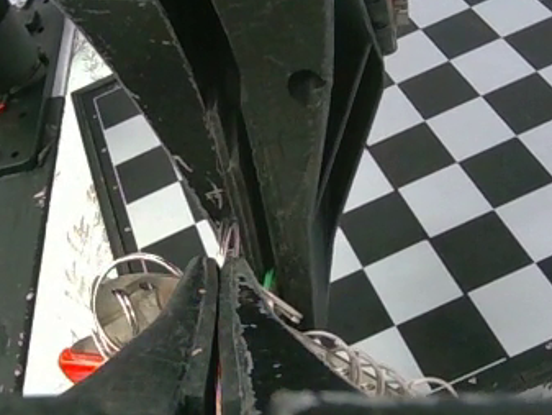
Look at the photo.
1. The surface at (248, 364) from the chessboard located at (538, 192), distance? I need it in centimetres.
31.3 cm
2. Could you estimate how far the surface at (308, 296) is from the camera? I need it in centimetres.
18.1 cm
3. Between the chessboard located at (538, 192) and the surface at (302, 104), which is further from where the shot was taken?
The chessboard located at (538, 192)
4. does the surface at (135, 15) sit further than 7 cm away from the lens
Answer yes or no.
Yes
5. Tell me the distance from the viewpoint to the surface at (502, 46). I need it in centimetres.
43.4 cm
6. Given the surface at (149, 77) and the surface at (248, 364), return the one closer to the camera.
The surface at (248, 364)
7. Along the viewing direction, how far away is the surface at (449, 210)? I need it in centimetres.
37.4 cm
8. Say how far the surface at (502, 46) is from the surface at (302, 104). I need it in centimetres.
32.4 cm
